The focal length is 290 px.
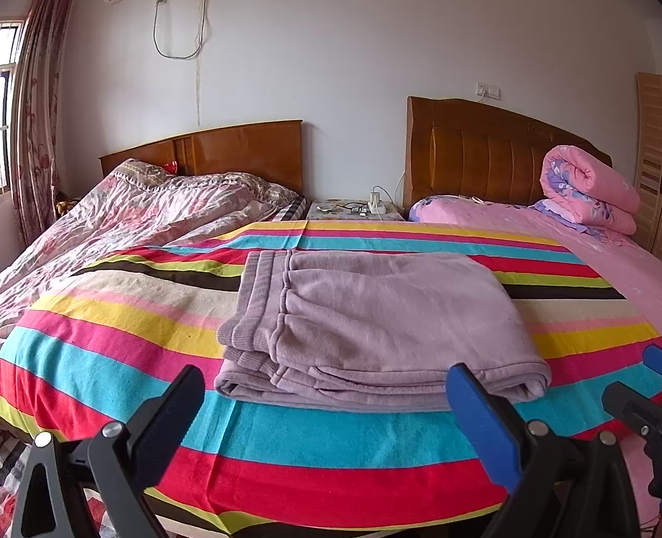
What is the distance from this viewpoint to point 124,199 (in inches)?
52.20

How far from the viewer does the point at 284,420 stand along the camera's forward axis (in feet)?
0.718

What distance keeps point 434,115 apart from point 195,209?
140.0 centimetres

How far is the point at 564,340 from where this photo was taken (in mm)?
295

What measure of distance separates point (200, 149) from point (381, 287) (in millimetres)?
1733

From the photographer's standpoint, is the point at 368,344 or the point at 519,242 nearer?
the point at 368,344

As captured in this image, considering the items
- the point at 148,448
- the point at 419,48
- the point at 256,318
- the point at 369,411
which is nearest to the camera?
the point at 148,448

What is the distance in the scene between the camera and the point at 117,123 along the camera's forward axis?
1.496 metres

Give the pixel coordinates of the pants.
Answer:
(374, 324)

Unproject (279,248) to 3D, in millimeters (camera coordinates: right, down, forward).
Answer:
(-96, -38, 539)

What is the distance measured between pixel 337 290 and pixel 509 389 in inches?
8.03

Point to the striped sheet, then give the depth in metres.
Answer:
(138, 353), 0.266 metres

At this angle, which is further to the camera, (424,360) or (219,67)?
(219,67)

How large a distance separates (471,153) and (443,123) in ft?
0.795

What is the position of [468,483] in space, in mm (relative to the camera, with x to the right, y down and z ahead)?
(105, 159, 156)

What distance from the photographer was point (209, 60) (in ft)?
4.523

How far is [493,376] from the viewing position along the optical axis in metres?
0.202

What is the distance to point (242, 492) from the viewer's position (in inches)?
6.31

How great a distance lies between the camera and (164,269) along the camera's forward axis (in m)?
0.442
